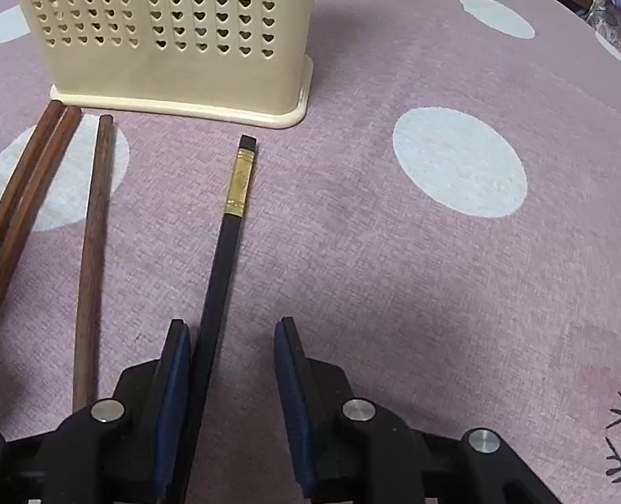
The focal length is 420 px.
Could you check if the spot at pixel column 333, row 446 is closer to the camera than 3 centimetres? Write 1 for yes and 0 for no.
0
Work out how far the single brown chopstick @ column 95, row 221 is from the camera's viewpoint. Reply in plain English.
It's 14.1 centimetres away.
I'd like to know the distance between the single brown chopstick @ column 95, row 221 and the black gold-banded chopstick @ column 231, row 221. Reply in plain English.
Straight line: 5.2 centimetres.
